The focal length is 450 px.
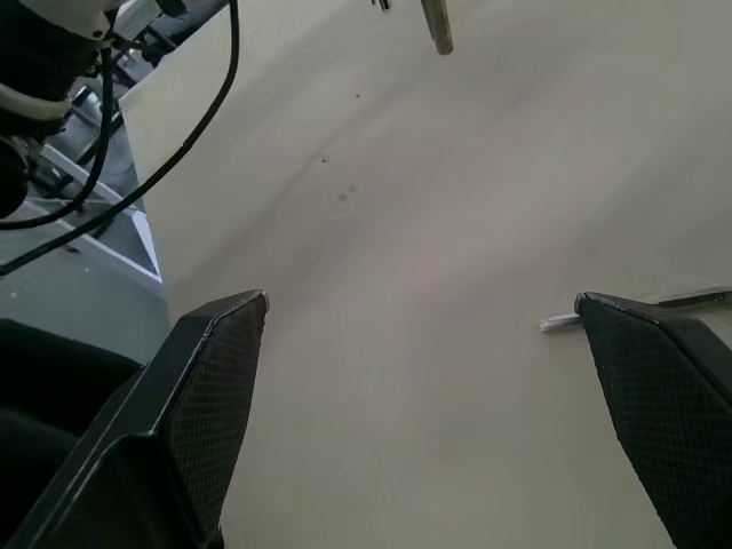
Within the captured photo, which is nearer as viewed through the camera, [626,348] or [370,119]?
[626,348]

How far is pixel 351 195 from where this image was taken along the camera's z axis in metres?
0.262

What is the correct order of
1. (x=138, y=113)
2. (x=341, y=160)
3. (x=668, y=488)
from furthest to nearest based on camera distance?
(x=138, y=113), (x=341, y=160), (x=668, y=488)

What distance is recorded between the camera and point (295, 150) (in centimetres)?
31.0

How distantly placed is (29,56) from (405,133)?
20.2 cm

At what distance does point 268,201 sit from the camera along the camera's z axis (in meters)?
0.296

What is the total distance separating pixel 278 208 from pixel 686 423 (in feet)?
0.826

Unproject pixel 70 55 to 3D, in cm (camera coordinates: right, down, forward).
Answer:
(-15.5, -11.7, 23.9)

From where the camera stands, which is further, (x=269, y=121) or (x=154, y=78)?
(x=154, y=78)

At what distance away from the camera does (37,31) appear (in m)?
0.225

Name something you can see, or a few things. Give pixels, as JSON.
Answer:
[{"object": "key", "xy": [561, 323]}]

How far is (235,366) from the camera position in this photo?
80 mm

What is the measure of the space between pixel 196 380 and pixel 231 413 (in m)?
0.015

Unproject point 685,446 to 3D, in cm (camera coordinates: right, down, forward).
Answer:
(4.8, 2.6, 6.6)

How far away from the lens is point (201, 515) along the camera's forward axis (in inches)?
2.55

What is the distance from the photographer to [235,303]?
0.300 feet

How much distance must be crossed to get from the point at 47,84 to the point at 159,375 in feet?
0.840

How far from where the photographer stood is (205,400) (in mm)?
67
